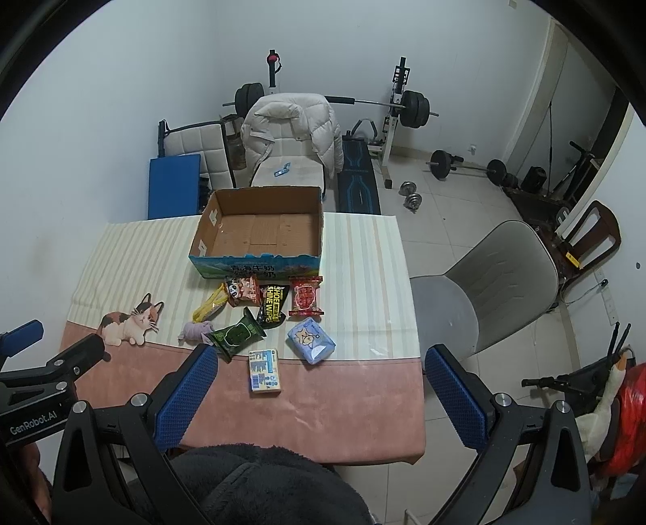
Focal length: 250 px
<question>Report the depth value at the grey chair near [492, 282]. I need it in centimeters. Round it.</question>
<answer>The distance from the camera to the grey chair near [492, 282] is 79 centimeters.</answer>
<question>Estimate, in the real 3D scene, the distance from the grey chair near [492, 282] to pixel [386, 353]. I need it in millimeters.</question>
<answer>Pixel [386, 353] lies at a distance from the grey chair near [492, 282] of about 571 millimeters.</answer>
